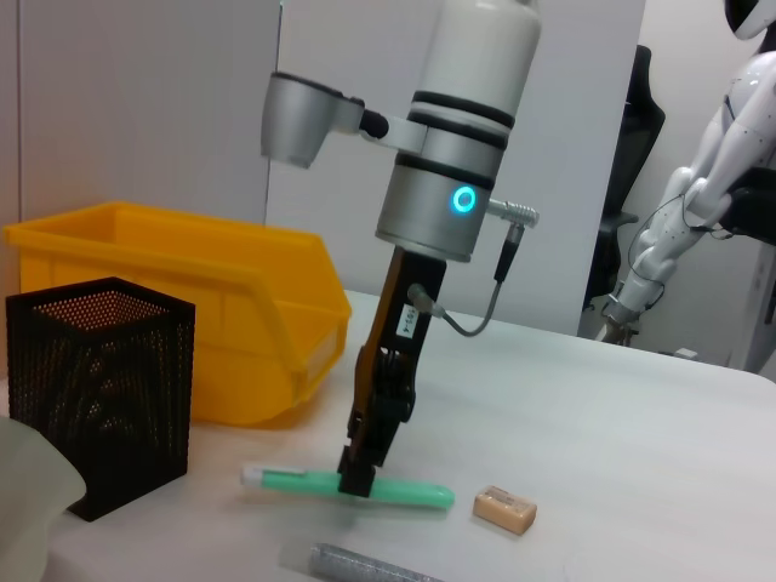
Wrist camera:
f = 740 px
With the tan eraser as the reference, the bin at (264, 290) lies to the left in the picture.
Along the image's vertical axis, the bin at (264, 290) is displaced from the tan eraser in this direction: up.
